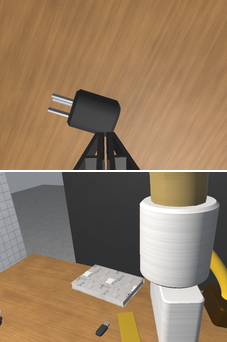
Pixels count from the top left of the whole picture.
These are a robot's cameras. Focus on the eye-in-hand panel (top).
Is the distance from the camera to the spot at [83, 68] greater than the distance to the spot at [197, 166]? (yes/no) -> no
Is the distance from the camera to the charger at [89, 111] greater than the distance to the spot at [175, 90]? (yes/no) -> no
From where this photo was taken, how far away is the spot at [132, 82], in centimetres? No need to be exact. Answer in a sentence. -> The spot at [132, 82] appears at a camera distance of 21 cm.
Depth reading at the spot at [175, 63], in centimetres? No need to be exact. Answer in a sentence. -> The spot at [175, 63] has a depth from the camera of 20 cm.
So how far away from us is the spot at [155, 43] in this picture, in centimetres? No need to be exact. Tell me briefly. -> The scene depth at the spot at [155, 43] is 20 cm.
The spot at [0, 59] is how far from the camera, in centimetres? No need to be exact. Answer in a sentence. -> From the viewpoint of this photo, the spot at [0, 59] is 19 cm away.
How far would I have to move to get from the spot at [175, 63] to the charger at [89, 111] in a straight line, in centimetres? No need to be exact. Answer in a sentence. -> Taking depth into account, the spot at [175, 63] and the charger at [89, 111] are 9 cm apart.
